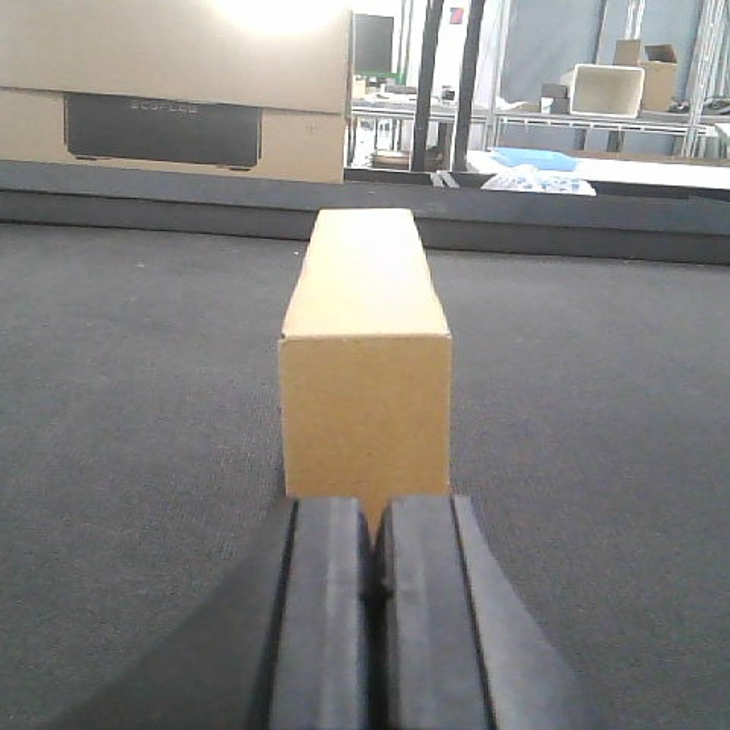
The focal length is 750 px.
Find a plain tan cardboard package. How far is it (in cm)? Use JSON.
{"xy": [365, 345], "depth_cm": 22.2}
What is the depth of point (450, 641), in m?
0.09
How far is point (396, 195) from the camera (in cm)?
97.4
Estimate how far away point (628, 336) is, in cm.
71.2
